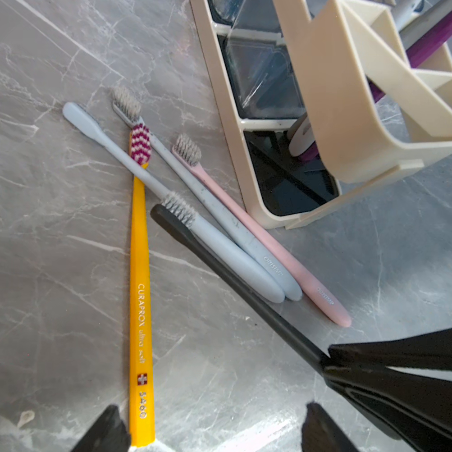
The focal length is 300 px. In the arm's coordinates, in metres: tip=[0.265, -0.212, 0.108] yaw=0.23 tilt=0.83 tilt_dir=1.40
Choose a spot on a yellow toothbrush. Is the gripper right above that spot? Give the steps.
Yellow toothbrush: pixel (142, 418)
Where the gripper would land: (155, 384)
Offset right in the image ≈ -0.007 m
Offset up in the image ≈ -0.016 m
Image right, in the arm's axes = (cos(yaw), sin(yaw)) = (cos(0.23), sin(0.23)) = (0.974, 0.228)
Image up, in the arm's axes = (-sin(yaw), cos(yaw)) = (-0.228, 0.974)
Move = offset right · image right + offset up · image up = -0.007 · (0.974, 0.228) + (-0.016) · (-0.228, 0.974) = (-0.003, -0.017) m
Target = tip + move = (0.265, -0.212) + (-0.003, -0.017) = (0.262, -0.229) m
Length of the move = √((-0.003)² + (-0.017)²) = 0.017 m
Lined up (within 0.02 m)? 0.017 < 0.02, so yes
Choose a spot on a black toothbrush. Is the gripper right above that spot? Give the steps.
Black toothbrush: pixel (304, 347)
Where the gripper would land: (155, 384)
Offset right in the image ≈ 0.070 m
Offset up in the image ≈ 0.019 m
Image right, in the arm's axes = (cos(yaw), sin(yaw)) = (cos(0.23), sin(0.23)) = (0.974, 0.228)
Image up, in the arm's axes = (-sin(yaw), cos(yaw)) = (-0.228, 0.974)
Move = offset right · image right + offset up · image up = 0.070 · (0.974, 0.228) + 0.019 · (-0.228, 0.974) = (0.064, 0.034) m
Target = tip + move = (0.265, -0.212) + (0.064, 0.034) = (0.329, -0.178) m
Length of the move = √(0.064² + 0.034²) = 0.072 m
Lined up (within 0.02 m)? 0.072 ≥ 0.02, so no
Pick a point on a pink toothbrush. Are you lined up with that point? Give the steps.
Pink toothbrush: pixel (187, 151)
Where the gripper would land: (155, 384)
Offset right in the image ≈ 0.013 m
Offset up in the image ≈ 0.138 m
Image right, in the arm's axes = (cos(yaw), sin(yaw)) = (cos(0.23), sin(0.23)) = (0.974, 0.228)
Image up, in the arm's axes = (-sin(yaw), cos(yaw)) = (-0.228, 0.974)
Move = offset right · image right + offset up · image up = 0.013 · (0.974, 0.228) + 0.138 · (-0.228, 0.974) = (-0.019, 0.137) m
Target = tip + move = (0.265, -0.212) + (-0.019, 0.137) = (0.246, -0.075) m
Length of the move = √((-0.019)² + 0.137²) = 0.138 m
Lined up (within 0.02 m)? 0.138 ≥ 0.02, so no
